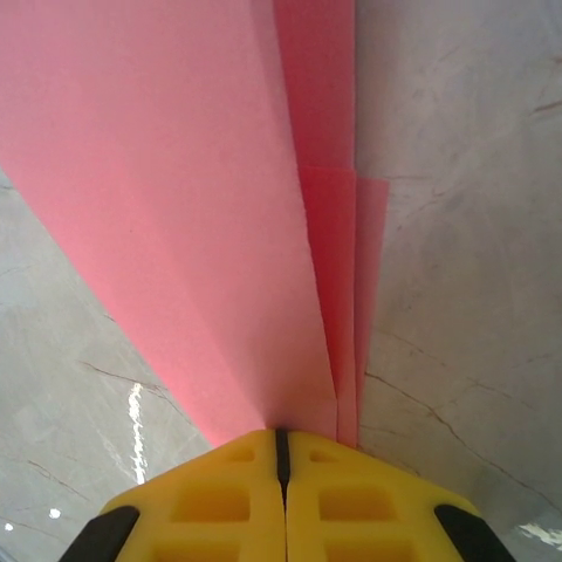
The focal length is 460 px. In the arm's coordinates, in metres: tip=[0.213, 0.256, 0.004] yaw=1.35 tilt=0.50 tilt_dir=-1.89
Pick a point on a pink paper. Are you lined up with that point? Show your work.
Pink paper: pixel (179, 199)
Going straight down, the gripper lands at: (289, 452)
Error right in the image ≈ -0.022 m
Error up in the image ≈ 0.050 m
Image right, in the arm's axes = (cos(yaw), sin(yaw)) = (cos(1.35), sin(1.35)) = (0.219, 0.976)
Image up, in the arm's axes = (-sin(yaw), cos(yaw)) = (-0.976, 0.219)
Move = error right · image right + error up · image up = -0.022 · (0.219, 0.976) + 0.050 · (-0.976, 0.219) = (-0.054, -0.011) m
Goal = tip + move = (0.213, 0.256) + (-0.054, -0.011) = (0.159, 0.245) m
Length of the move = √((-0.054)² + (-0.011)²) = 0.055 m
Lined up (within 0.02 m)? 0.055 ≥ 0.02, so no
